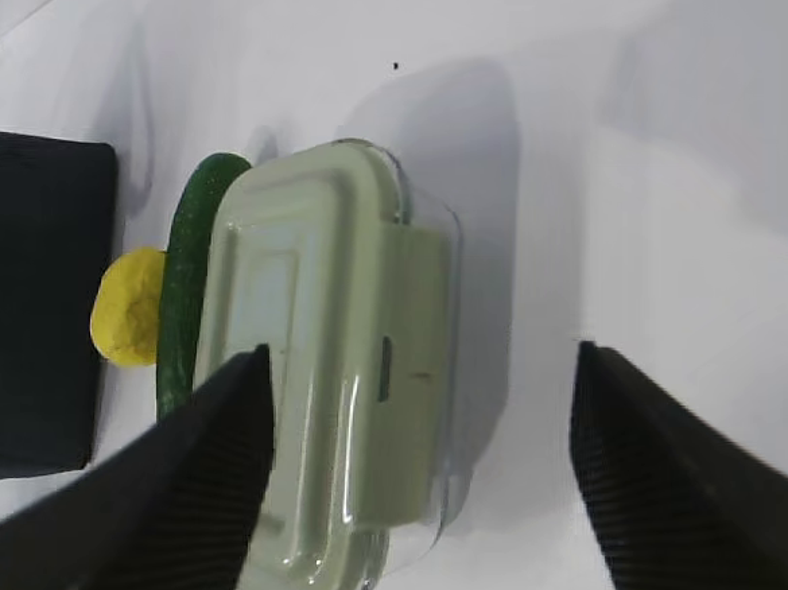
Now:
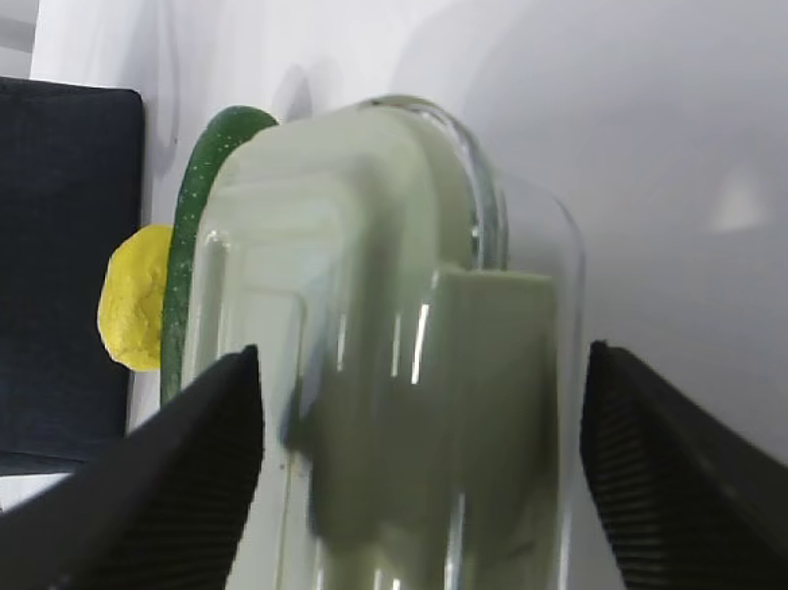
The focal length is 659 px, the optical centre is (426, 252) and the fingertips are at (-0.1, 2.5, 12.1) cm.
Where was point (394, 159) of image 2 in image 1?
[354, 170]
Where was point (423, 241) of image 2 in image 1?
[371, 212]
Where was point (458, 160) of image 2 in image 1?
[390, 173]
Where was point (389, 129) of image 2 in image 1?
[351, 154]
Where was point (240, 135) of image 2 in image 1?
[225, 172]
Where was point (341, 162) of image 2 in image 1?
[321, 173]
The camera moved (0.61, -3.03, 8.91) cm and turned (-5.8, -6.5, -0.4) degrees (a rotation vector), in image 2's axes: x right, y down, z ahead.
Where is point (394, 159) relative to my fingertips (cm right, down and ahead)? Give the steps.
In image 1: (354, 170)
Lens distortion: small
With the camera's turn undone = (354, 170) rotated by (5.8, 6.5, 0.4) degrees = (429, 102)
Disparity in y = 102 - 159 = -57 px
Pixels from centre = 102 - 252 = -150 px
Depth = (focal length * move down - pixels from centre * move ahead) / disparity = (659 * (-3.03) - (-150) * 8.91) / (-57) = (-1996.77 - (-1336.5)) / (-57) = -660.27 / (-57) = 11.6 cm
Right of the camera = (x - centre x) * depth / focal length = (394 - 426) * 11.6 / 659 = -0.6 cm
Down from the camera = (y - centre y) * depth / focal length = (159 - 252) * 11.6 / 659 = -1.6 cm
Offset = (right, down, depth) - fingertips = (-0.6, -1.6, 11.6) - (-0.1, 2.5, 12.1) = (-0.5, -4.1, -0.5) cm
If I closed now, would that point be between the fingertips? no
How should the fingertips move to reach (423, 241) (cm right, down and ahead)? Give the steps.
In image 1: (371, 212)
Lens distortion: small
With the camera's turn undone = (371, 212) rotated by (5.8, 6.5, 0.4) degrees = (446, 144)
Disparity in y = 144 - 241 = -97 px
Pixels from centre = 144 - 252 = -108 px
Depth = (focal length * move down - pixels from centre * move ahead) / disparity = (659 * (-3.03) - (-108) * 8.91) / (-97) = (-1996.77 - (-962.28)) / (-97) = -1034.49 / (-97) = 10.7 cm
Right of the camera = (x - centre x) * depth / focal length = (423 - 426) * 10.7 / 659 = 0.0 cm
Down from the camera = (y - centre y) * depth / focal length = (241 - 252) * 10.7 / 659 = -0.2 cm
Offset = (right, down, depth) - fingertips = (0.0, -0.2, 10.7) - (-0.1, 2.5, 12.1) = (0.1, -2.7, -1.4) cm
If I closed now, would that point be between the fingertips? no
